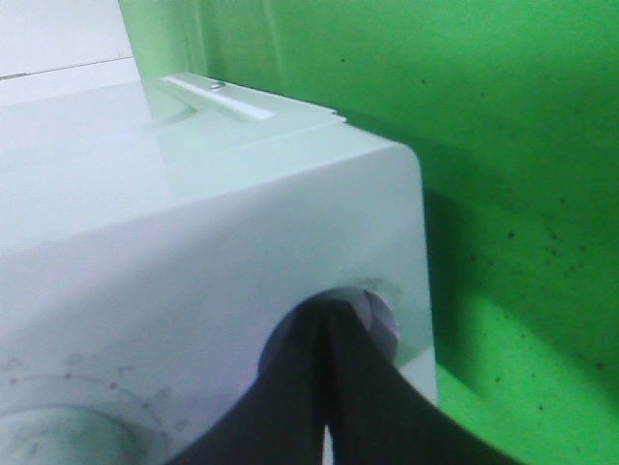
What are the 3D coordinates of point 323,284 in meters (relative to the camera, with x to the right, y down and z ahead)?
(0.003, 0.015, 0.103)

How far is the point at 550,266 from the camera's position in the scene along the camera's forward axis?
0.341ft

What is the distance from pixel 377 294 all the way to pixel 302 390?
0.116 ft

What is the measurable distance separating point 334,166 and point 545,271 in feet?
0.17

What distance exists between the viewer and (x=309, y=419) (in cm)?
7.2

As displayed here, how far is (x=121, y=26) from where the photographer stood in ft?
2.42

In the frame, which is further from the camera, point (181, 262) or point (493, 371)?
point (493, 371)

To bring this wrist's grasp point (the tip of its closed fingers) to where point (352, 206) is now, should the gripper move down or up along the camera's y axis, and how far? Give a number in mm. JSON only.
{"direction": "up", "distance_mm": 33}

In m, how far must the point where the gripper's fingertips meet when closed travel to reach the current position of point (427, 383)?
0.03

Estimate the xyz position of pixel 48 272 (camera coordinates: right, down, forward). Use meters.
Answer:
(-0.044, 0.010, 0.082)

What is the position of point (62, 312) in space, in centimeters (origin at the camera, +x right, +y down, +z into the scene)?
(-4.3, 1.7, 8.5)

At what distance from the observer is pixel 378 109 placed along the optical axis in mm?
146

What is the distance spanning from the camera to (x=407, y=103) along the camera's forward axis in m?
0.13

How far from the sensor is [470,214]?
0.12 meters

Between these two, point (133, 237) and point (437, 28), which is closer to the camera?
point (133, 237)

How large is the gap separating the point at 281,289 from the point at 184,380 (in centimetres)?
2.6

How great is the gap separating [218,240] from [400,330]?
51mm

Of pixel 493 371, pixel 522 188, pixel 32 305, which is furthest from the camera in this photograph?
pixel 493 371

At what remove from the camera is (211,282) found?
93 millimetres

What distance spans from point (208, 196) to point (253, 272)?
1.8 centimetres

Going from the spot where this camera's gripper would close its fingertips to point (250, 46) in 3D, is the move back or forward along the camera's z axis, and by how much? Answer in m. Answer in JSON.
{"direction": "forward", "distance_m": 0.115}

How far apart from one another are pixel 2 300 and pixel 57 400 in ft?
0.07

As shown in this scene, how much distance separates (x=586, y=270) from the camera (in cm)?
9.6

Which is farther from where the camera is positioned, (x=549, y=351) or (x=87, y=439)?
(x=549, y=351)

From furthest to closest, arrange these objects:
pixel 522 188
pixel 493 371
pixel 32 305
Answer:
pixel 493 371
pixel 522 188
pixel 32 305

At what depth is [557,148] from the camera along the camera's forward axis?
0.304 feet

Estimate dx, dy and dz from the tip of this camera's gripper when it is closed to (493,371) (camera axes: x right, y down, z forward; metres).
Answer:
(0.049, 0.011, 0.011)
